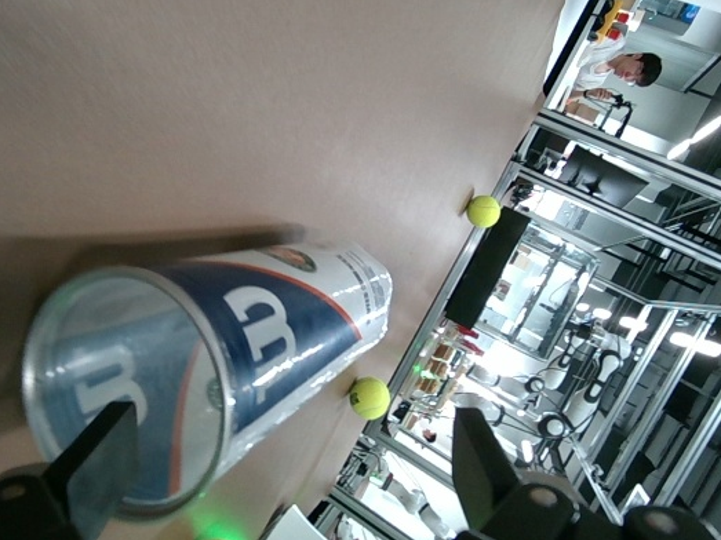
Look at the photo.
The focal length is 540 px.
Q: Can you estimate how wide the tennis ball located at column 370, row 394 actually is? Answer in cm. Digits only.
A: 6.6
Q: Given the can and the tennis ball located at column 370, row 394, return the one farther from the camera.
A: tennis ball
